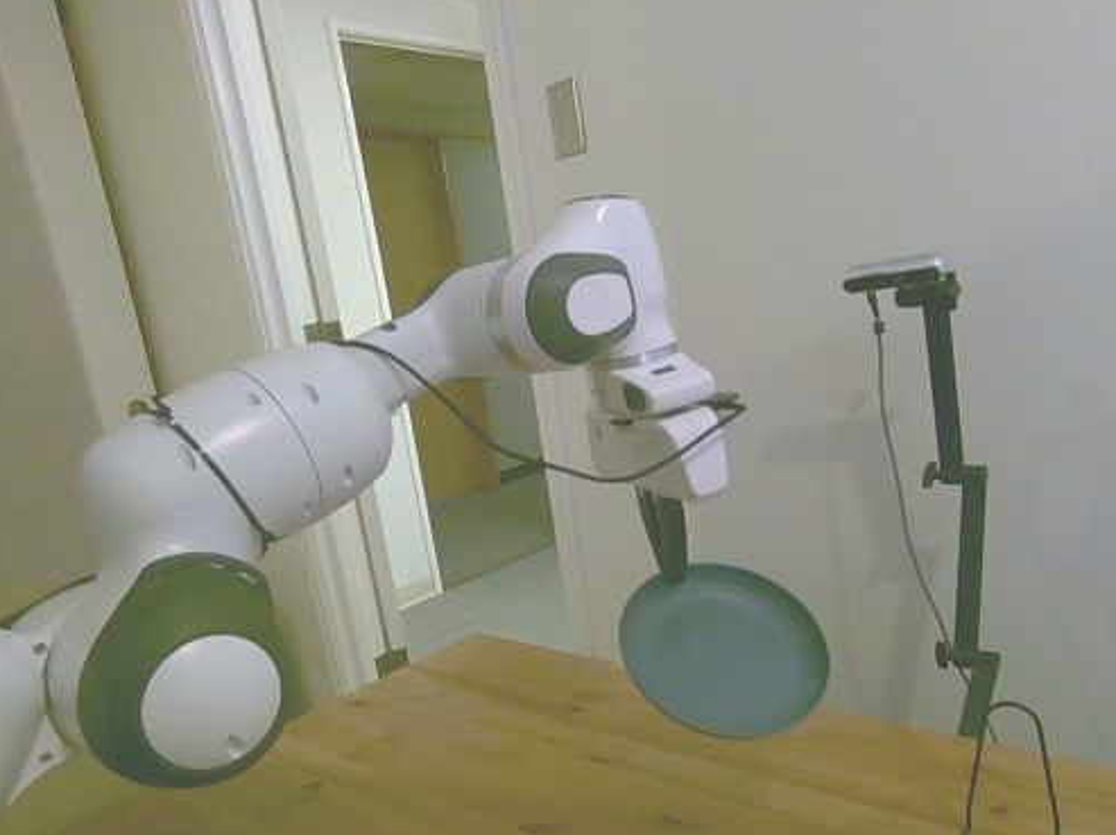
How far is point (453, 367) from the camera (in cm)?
74.1
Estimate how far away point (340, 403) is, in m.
0.530
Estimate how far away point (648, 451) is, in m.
0.775
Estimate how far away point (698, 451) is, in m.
0.718
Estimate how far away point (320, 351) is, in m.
0.544
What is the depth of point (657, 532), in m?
0.829
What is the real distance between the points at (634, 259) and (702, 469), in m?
0.181
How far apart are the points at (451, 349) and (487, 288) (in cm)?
6.8
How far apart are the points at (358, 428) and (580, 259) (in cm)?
23.4
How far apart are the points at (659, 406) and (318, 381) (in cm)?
28.2
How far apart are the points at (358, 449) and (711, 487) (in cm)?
30.3
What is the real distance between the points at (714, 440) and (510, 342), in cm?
18.2
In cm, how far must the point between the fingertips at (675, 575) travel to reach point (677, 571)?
1.2
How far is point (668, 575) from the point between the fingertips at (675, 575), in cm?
1.3
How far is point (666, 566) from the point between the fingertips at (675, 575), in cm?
1.8
